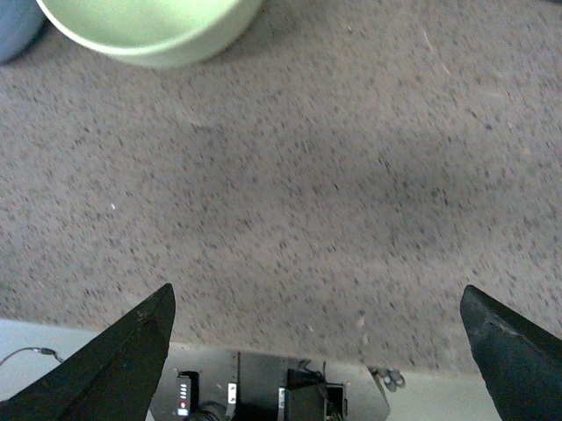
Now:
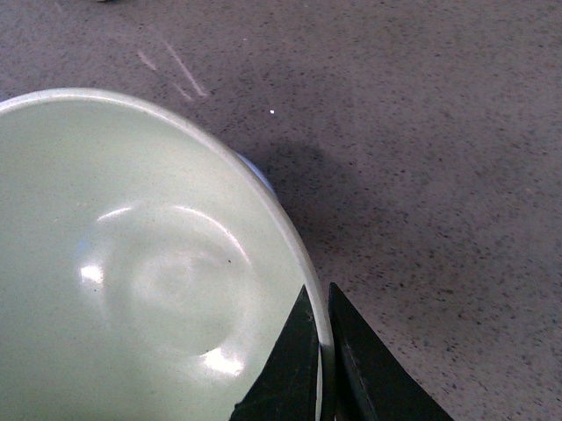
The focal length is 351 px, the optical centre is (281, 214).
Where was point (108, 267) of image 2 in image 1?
out of view
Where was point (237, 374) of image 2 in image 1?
out of view
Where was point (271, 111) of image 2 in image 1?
out of view
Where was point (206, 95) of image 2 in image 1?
out of view
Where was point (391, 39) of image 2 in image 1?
out of view
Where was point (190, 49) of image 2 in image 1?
out of view
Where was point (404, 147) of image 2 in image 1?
out of view
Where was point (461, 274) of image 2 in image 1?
out of view
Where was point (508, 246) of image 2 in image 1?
out of view
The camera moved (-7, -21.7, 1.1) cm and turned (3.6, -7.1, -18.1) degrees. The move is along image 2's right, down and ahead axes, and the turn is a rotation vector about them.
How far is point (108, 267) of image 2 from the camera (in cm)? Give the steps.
Match in image 1: out of view, so can't triangulate
Depth ≈ 14.1 cm
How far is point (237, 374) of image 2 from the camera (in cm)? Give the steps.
Match in image 1: out of view, so can't triangulate
Depth ≈ 13.2 cm
